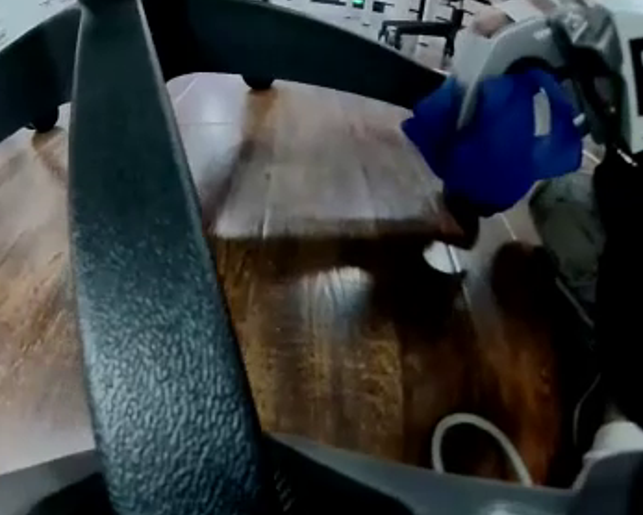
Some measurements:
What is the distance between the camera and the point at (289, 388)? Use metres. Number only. 0.149
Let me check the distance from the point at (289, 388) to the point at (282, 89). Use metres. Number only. 0.481
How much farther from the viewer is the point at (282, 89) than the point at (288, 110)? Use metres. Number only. 0.063
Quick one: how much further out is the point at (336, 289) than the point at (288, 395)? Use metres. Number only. 0.057
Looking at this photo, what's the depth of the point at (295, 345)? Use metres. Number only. 0.167
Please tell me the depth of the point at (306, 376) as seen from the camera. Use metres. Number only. 0.156
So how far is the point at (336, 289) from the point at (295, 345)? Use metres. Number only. 0.053
